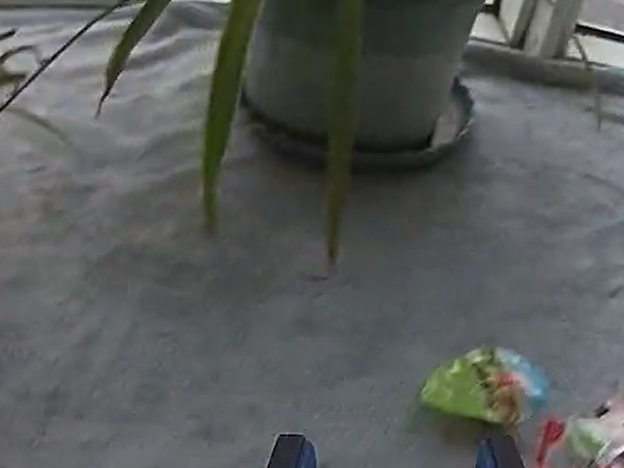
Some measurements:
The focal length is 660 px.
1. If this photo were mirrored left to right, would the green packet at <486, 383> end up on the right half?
No
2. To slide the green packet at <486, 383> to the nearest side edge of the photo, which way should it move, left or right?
Right
